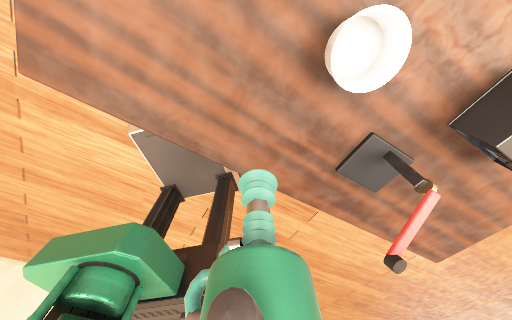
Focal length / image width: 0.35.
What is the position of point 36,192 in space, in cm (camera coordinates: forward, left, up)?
(151.0, 170.2, -25.2)

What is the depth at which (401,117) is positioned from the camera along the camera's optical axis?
382mm

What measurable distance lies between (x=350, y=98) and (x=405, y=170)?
0.541ft

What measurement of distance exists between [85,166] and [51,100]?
46.5 centimetres

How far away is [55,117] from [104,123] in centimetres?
28.4

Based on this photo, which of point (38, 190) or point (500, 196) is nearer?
point (500, 196)

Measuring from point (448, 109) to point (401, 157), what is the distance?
0.117m

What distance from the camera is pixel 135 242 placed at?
496mm

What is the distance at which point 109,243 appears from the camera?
1.589 feet

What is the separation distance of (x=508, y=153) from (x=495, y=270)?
3161 millimetres

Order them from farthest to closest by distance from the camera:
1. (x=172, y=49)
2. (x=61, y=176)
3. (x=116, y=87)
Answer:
1. (x=61, y=176)
2. (x=116, y=87)
3. (x=172, y=49)

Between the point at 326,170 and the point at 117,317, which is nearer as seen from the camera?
the point at 326,170

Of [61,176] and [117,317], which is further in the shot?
[61,176]

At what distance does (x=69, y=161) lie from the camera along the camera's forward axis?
4.455 ft

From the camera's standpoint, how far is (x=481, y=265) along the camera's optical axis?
2.105 metres

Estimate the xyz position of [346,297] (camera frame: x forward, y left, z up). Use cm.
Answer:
(249.3, -115.8, -176.0)

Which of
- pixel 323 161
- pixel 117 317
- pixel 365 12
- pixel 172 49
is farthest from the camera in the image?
pixel 117 317

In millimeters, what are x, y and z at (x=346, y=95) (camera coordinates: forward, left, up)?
(359, -167, 119)

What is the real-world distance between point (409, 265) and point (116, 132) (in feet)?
9.796

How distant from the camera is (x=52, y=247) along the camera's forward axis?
0.529 m

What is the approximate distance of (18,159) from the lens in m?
1.347

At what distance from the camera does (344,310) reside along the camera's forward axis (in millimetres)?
2704

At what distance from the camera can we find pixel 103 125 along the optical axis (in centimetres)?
121.6
